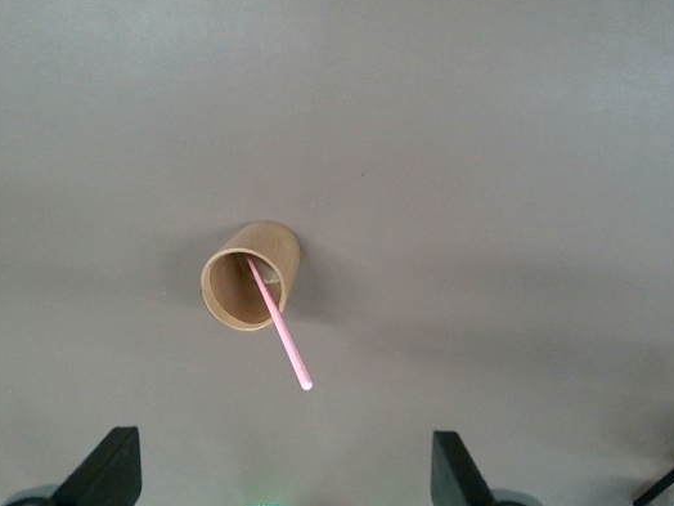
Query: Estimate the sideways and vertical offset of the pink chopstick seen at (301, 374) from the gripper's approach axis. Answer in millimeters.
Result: You'd move 5 mm left and 58 mm down.
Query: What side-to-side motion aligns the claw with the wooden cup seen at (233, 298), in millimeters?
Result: Maybe 78 mm left.
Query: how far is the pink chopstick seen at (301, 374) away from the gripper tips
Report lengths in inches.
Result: 9.4 in in a straight line.
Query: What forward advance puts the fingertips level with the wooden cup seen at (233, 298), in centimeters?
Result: 34.9 cm forward.
